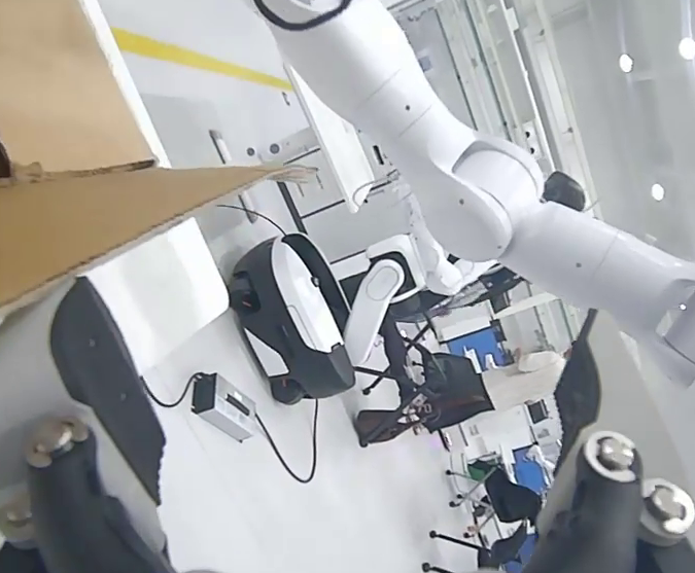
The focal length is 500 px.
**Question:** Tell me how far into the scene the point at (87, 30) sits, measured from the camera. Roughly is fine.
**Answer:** Roughly 0.3 m.

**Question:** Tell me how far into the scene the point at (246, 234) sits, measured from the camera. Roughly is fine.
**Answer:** Roughly 2.3 m.

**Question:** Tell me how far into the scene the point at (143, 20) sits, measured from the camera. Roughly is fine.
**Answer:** Roughly 2.1 m.

